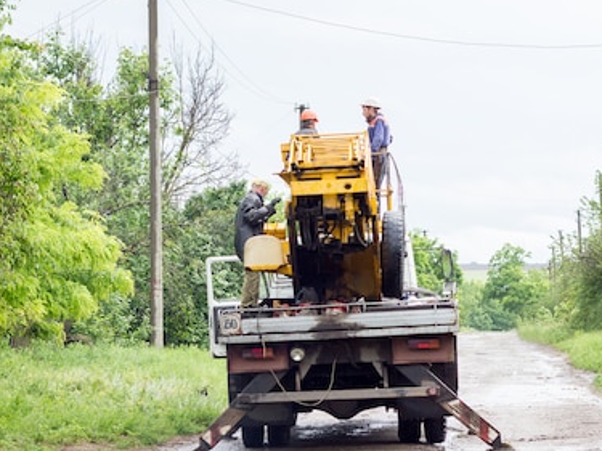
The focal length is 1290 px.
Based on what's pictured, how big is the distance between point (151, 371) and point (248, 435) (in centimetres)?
923

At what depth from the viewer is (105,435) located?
15.8 m

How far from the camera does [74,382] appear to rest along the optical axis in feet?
65.8

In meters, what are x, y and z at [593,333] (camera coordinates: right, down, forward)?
(11.26, 4.15, 49.08)

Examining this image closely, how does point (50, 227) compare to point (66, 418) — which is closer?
point (66, 418)

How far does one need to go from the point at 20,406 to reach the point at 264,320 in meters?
4.20

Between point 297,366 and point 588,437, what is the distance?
371 cm

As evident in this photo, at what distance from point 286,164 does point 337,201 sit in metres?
0.69

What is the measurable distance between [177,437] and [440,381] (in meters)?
4.44

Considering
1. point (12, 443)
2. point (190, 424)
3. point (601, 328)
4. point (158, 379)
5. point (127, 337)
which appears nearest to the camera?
point (12, 443)

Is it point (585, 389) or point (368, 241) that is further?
point (585, 389)

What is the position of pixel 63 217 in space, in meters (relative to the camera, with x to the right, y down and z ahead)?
(-4.61, -0.15, 25.27)

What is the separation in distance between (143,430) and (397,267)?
13.5 ft

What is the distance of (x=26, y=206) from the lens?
600 inches

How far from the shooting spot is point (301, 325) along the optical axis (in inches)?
544

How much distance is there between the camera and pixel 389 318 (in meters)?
13.7

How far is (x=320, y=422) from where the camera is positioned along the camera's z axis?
19.0m

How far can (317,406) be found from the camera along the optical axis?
47.4 ft

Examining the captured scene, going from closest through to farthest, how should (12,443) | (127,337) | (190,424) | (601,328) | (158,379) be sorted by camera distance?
(12,443) < (190,424) < (158,379) < (127,337) < (601,328)

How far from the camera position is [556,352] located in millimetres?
48288

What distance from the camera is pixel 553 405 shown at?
67.5 feet

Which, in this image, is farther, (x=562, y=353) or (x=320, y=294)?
(x=562, y=353)

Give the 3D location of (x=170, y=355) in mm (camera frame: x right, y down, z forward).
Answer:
(-2870, 2876, 28611)
